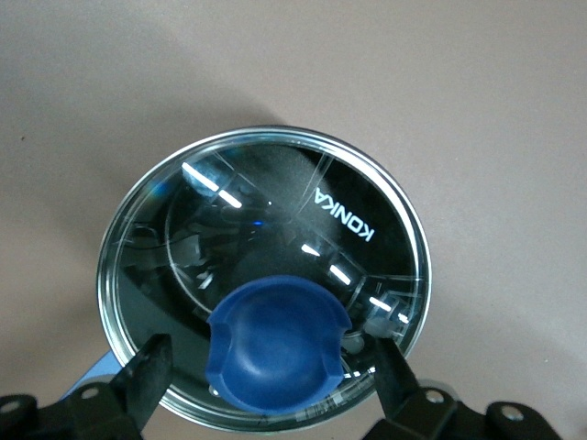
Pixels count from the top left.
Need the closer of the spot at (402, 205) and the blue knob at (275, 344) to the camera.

The blue knob at (275, 344)

